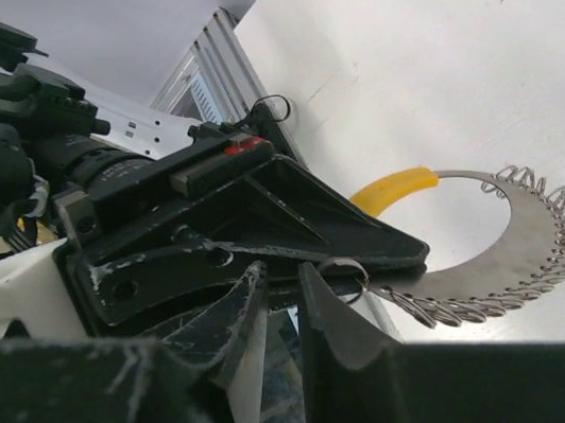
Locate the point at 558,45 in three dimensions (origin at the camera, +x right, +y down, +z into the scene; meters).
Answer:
(0.247, -0.149, 0.366)

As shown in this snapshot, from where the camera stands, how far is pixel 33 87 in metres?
0.24

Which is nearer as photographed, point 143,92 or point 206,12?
point 206,12

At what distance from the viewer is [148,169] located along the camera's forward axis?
0.545ft

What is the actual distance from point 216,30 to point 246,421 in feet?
2.31

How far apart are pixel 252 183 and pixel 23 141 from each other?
0.467 feet

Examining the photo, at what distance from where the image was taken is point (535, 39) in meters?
0.38

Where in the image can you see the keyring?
(542, 239)

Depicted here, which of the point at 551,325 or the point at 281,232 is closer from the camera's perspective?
the point at 281,232

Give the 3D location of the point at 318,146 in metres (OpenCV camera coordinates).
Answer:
(0.046, -0.083, 0.531)

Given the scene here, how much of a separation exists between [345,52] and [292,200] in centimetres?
38.7

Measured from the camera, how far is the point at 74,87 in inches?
10.24

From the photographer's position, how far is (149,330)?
150 mm

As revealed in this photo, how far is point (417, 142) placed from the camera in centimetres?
44.4

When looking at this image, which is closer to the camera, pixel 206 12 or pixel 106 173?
pixel 106 173

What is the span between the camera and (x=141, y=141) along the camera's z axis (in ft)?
1.47

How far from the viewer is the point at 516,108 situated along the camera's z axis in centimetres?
38.3

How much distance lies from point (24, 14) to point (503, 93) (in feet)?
2.04
